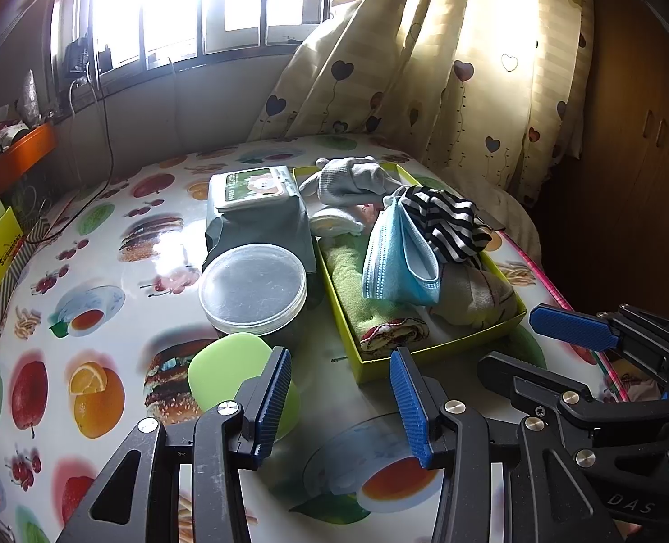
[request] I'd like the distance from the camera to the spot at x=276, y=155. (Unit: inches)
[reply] Maybe 18.8 in.
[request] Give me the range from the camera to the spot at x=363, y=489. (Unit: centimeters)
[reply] It's 12.7 cm away.
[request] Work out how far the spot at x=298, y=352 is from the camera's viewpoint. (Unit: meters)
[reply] Estimated at 0.198 m.
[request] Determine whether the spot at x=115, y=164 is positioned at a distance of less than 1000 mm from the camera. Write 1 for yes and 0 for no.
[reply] 1
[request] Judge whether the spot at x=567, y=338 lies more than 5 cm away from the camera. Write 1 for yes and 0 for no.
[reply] 1
